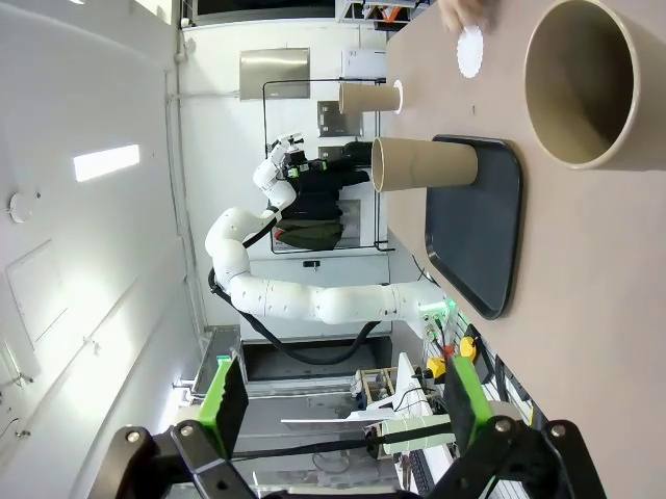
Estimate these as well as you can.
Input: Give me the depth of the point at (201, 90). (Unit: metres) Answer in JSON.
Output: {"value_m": 3.706}
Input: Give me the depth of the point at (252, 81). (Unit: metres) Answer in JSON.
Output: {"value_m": 3.755}
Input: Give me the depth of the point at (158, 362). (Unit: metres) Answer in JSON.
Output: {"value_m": 3.335}
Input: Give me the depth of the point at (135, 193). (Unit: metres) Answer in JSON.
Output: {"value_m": 2.878}
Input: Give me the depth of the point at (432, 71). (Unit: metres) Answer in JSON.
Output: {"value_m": 0.703}
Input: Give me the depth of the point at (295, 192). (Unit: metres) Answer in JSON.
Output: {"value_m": 1.300}
